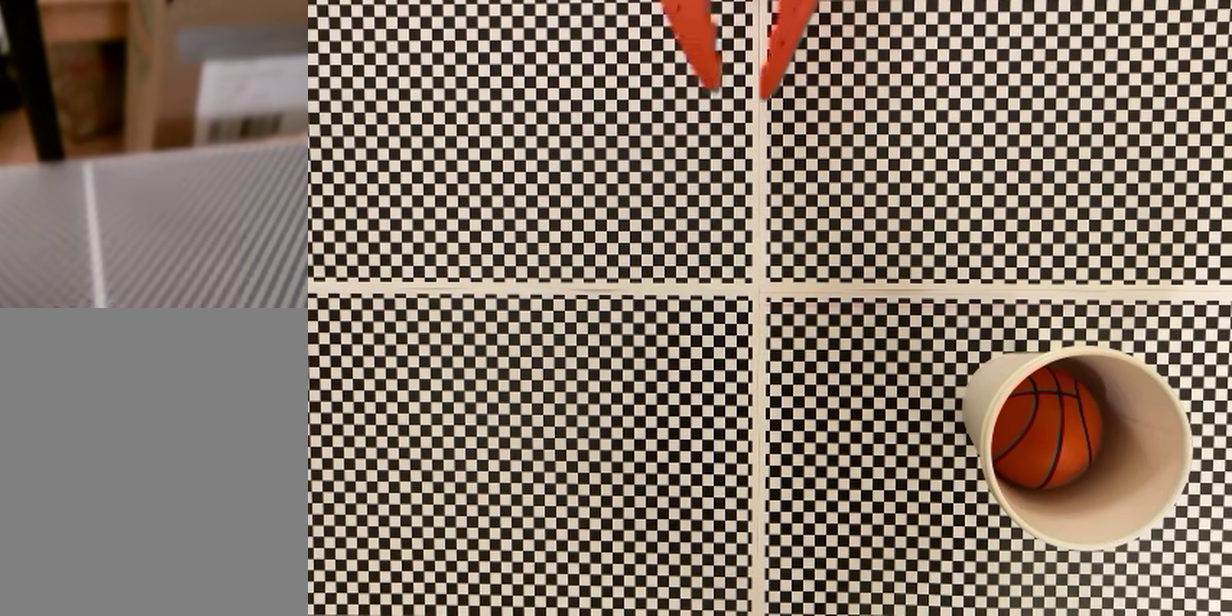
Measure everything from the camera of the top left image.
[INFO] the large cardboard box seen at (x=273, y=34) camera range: 488 mm.
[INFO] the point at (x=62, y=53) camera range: 997 mm.
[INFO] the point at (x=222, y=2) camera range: 448 mm.
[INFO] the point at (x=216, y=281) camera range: 285 mm.
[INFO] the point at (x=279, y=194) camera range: 363 mm.
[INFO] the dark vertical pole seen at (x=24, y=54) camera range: 301 mm.
